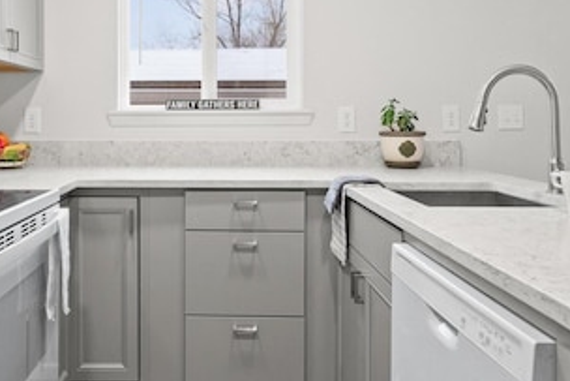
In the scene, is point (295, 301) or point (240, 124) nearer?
point (295, 301)

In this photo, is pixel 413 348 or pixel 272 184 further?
pixel 272 184

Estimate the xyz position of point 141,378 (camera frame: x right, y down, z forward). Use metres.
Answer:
(-0.55, 0.70, 2.35)

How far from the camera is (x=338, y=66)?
9.42ft

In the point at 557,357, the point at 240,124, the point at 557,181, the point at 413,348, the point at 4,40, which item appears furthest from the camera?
the point at 240,124

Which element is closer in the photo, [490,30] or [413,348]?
[413,348]

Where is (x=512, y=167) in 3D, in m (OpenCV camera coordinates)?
(1.05, -0.12, 3.01)

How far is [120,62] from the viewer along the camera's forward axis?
9.20 feet

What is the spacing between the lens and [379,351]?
177cm

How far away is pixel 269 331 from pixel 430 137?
47.9 inches

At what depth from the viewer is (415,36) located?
2.90 meters

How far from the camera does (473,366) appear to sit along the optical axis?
1.05 meters

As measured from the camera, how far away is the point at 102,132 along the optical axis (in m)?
2.81

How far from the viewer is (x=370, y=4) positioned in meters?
2.86

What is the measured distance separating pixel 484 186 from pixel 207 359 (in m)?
1.20

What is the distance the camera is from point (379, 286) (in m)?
1.76

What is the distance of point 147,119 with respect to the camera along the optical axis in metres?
2.82

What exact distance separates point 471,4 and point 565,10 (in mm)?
427

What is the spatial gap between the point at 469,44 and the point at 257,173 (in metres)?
1.22

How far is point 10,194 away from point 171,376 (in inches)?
38.6

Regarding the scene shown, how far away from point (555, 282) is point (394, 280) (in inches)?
23.3

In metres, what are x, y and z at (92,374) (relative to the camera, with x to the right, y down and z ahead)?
(-0.73, 0.68, 2.33)

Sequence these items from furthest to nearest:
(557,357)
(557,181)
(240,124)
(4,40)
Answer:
(240,124)
(4,40)
(557,181)
(557,357)
